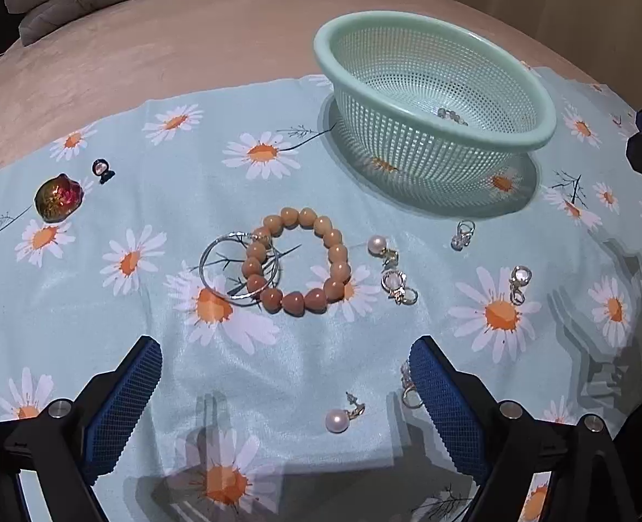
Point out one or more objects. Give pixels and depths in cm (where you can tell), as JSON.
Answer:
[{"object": "orange bead bracelet", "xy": [300, 263]}, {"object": "small ring", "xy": [409, 389]}, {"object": "daisy-print cloth", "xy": [28, 286], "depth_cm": 18.4}, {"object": "pearl earring", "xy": [341, 418], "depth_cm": 15.8}, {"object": "tiny dark charm", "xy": [101, 168], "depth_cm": 23.2}, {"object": "silver hoop", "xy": [229, 269]}]

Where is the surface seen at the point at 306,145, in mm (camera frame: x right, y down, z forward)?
(-11, -95, 266)

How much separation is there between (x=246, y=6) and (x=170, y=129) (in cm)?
46.3

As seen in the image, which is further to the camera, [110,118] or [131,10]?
[131,10]

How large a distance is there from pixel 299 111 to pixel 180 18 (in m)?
0.475

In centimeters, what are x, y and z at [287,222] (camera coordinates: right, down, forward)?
(-2.2, -2.5, 21.8)

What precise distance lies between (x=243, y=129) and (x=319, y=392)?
220 millimetres

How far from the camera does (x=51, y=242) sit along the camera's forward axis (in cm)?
20.7

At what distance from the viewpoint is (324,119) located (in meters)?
0.288

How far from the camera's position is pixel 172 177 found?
0.773ft

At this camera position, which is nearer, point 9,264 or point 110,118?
point 9,264

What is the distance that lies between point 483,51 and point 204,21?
1.592 feet

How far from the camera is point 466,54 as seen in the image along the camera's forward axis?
0.284 metres

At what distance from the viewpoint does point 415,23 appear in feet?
0.907

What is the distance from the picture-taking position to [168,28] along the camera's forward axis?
0.465m

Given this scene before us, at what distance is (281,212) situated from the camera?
0.714 feet

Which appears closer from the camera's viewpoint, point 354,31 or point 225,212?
point 225,212

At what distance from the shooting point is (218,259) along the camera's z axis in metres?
0.198
